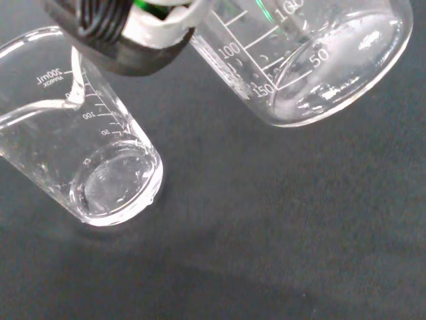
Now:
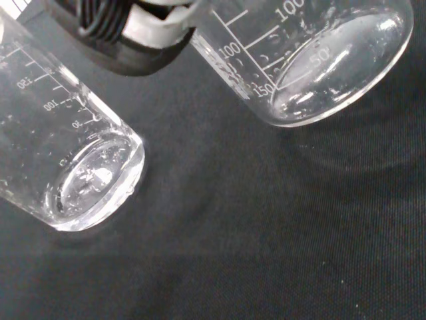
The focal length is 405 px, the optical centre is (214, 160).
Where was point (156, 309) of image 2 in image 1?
[173, 306]
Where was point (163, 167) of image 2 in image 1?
[179, 185]
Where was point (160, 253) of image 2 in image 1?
[176, 261]
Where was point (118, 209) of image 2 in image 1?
[138, 214]
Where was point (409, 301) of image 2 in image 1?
out of view
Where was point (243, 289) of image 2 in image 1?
[243, 304]
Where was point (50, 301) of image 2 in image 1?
[76, 282]
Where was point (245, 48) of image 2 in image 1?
moved
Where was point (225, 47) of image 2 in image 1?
moved
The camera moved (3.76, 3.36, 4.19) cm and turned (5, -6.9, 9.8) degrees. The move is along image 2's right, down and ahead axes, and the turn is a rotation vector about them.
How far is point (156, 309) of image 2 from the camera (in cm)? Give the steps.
In image 1: (173, 306)
Lens distortion: small
With the camera's turn undone = (173, 306) rotated by (-5, 6.9, -9.8) degrees = (251, 348)
Disparity in x = 251 − 156 = 95 px
Pixels from centre = 251 − 214 = 37 px
Depth = (focal length × move right − pixels from centre × move ahead) / disparity = (405 × 3.76 − 37 × 4.19) / 95 = (1522.8 − 155.03) / 95 = 1367.77 / 95 = 14.4 cm
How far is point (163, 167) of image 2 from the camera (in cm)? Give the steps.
In image 1: (179, 185)
Lens distortion: small
With the camera's turn undone = (179, 185) rotated by (-5, 6.9, -9.8) degrees = (235, 222)
Disparity in x = 235 − 163 = 72 px
Pixels from centre = 235 − 214 = 21 px
Depth = (focal length × move right − pixels from centre × move ahead) / disparity = (405 × 3.76 − 21 × 4.19) / 72 = (1522.8 − 87.99) / 72 = 1434.81 / 72 = 19.9 cm
